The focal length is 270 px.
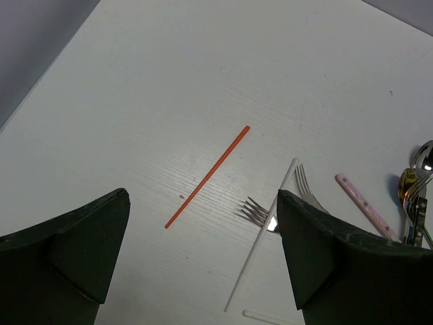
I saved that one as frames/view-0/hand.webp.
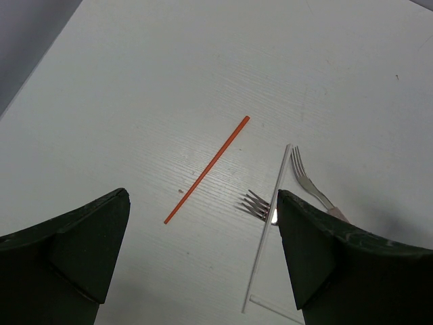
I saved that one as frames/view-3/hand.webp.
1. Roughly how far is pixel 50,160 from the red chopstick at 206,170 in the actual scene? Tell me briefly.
8.0 in
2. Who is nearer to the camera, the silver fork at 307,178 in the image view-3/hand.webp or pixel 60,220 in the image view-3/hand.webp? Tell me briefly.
Going with pixel 60,220 in the image view-3/hand.webp.
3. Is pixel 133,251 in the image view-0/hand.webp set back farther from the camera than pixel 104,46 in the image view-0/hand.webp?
no
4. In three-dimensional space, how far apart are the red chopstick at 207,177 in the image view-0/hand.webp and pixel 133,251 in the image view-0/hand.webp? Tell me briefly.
About 5.4 in apart.
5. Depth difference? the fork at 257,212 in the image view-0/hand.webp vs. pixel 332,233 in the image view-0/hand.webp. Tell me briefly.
It's 11.3 in deeper.
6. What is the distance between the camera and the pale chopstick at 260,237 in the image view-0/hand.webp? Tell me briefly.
The pale chopstick at 260,237 in the image view-0/hand.webp sits about 14.3 in away.
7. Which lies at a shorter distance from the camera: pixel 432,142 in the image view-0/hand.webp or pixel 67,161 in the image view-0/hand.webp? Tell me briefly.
Pixel 67,161 in the image view-0/hand.webp is closer.
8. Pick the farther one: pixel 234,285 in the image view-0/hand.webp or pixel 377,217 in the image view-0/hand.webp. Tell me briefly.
Pixel 377,217 in the image view-0/hand.webp, I'd say.
